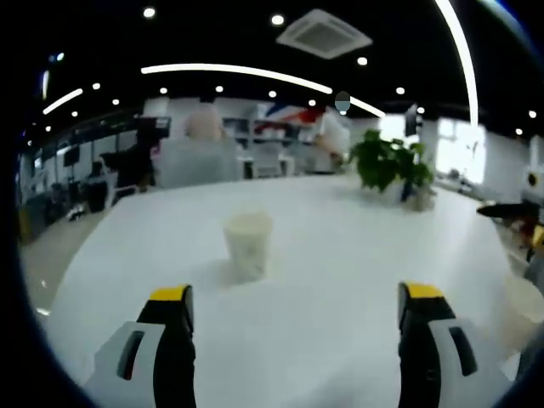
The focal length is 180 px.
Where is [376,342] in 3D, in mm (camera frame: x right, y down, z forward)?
(97, 148, 144)

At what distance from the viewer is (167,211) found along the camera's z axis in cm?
48.8

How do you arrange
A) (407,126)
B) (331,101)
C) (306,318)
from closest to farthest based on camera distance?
1. (306,318)
2. (407,126)
3. (331,101)

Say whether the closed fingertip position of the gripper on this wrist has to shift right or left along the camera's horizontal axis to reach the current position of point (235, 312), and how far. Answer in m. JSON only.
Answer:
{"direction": "left", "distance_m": 0.062}

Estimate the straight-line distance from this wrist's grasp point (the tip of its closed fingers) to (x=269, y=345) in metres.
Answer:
0.095

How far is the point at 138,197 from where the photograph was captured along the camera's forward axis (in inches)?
24.71

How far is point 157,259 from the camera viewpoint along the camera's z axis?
258 mm

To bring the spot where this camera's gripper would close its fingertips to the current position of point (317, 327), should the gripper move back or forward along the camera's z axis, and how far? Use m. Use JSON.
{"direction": "forward", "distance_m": 0.049}

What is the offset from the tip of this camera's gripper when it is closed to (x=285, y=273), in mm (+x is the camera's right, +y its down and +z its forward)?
(-4, 49, 146)

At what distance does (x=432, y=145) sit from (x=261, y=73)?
4.870m

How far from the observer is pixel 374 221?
0.489 metres

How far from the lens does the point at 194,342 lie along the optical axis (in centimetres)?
13.4

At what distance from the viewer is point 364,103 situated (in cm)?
452.7

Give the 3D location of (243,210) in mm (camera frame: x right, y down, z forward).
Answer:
(-138, 4, 533)

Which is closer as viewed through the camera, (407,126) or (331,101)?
(407,126)

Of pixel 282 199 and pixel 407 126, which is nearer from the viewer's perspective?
pixel 282 199

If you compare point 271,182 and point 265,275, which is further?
point 271,182

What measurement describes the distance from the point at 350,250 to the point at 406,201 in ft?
1.717

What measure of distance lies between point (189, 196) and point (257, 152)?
2.294 metres

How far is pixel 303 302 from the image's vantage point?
213mm

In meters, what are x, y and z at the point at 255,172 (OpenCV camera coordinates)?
(-0.531, -0.564, 2.762)

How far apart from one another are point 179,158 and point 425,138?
5.834 meters

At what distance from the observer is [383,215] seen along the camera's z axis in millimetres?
539

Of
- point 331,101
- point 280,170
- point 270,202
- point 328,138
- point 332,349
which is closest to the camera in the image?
point 332,349

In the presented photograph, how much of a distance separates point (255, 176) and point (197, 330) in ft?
8.961

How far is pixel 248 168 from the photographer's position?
2735 mm

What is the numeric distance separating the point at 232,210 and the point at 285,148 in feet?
16.405
